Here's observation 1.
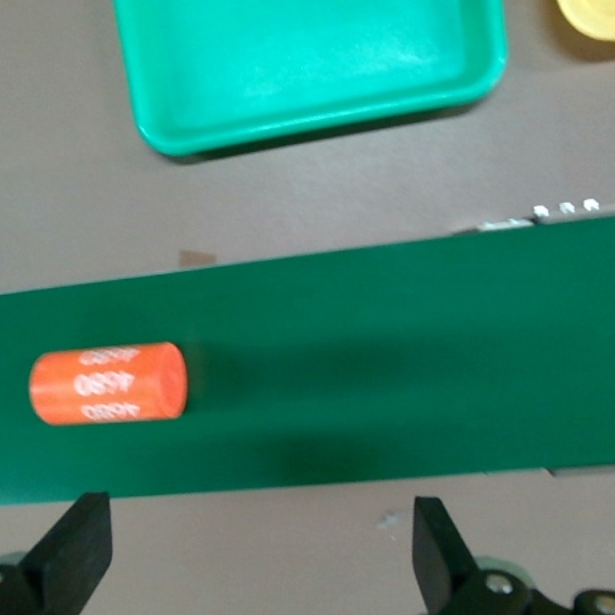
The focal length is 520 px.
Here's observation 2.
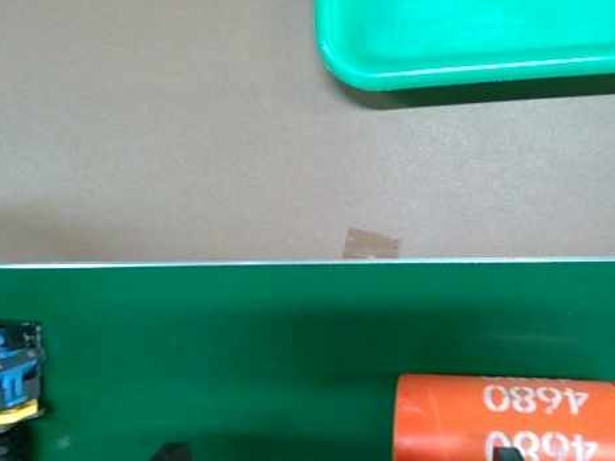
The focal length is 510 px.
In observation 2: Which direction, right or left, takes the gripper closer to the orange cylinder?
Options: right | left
right
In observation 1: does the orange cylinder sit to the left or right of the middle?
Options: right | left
left
